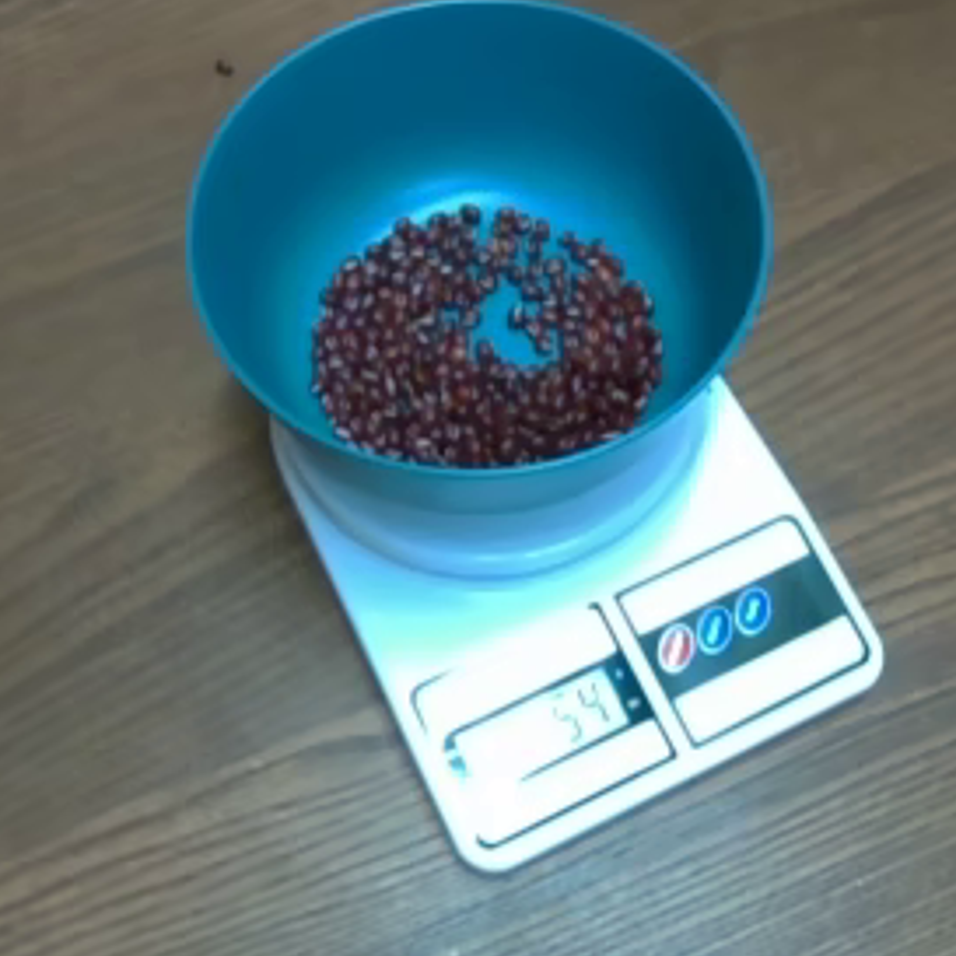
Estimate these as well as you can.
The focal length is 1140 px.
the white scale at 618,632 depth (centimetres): 36.6
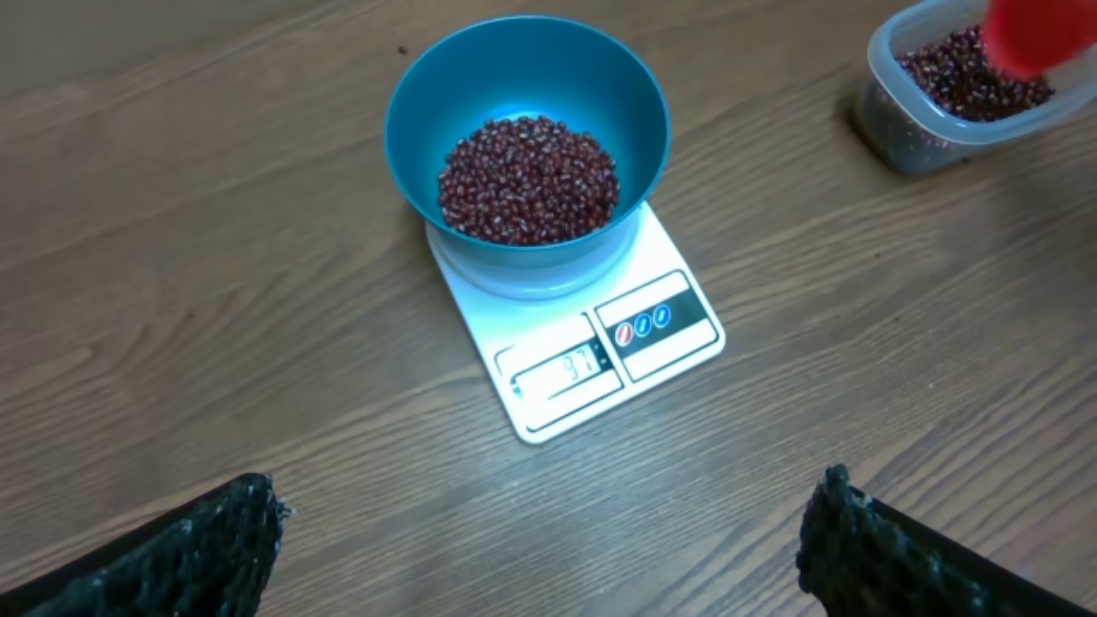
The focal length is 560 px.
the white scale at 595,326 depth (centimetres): 36.6
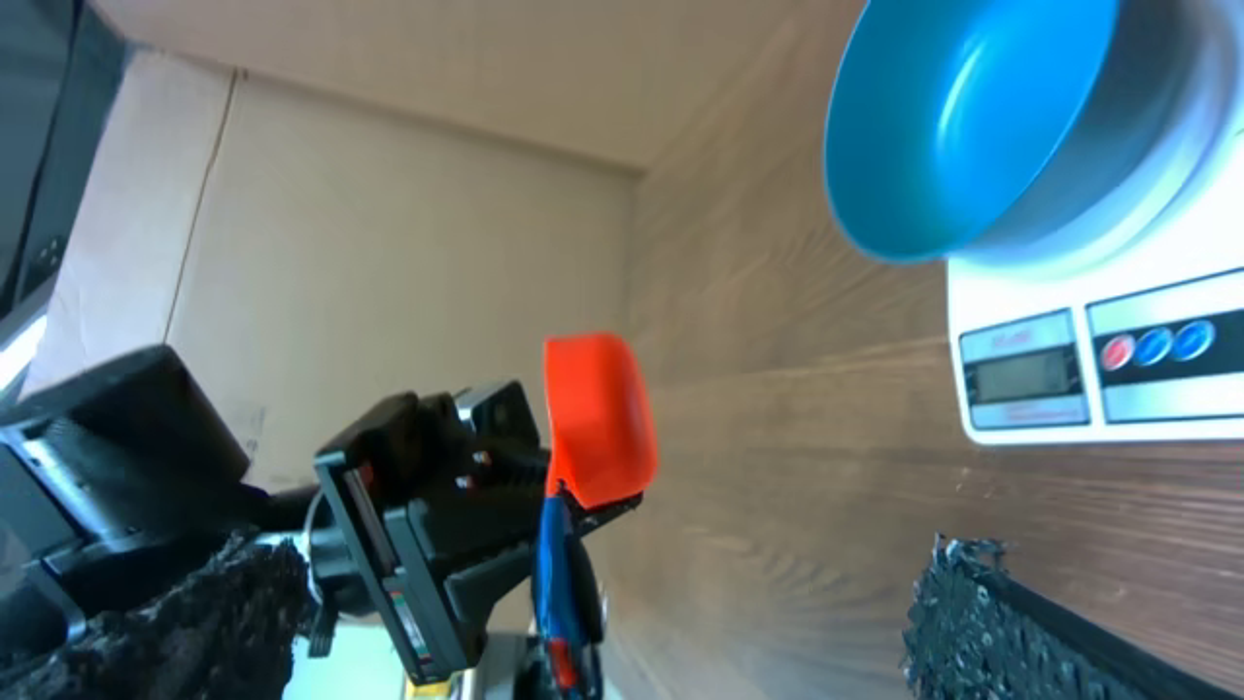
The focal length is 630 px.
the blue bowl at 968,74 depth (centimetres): 34.0
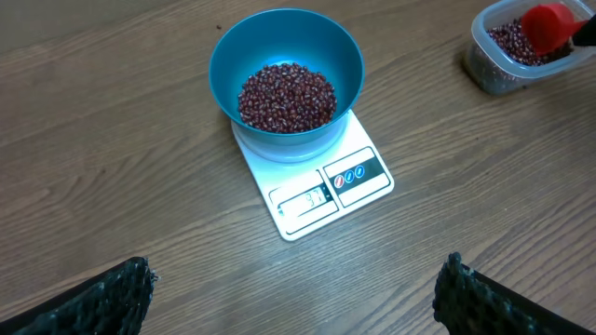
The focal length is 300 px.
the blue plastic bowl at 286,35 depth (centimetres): 37.7
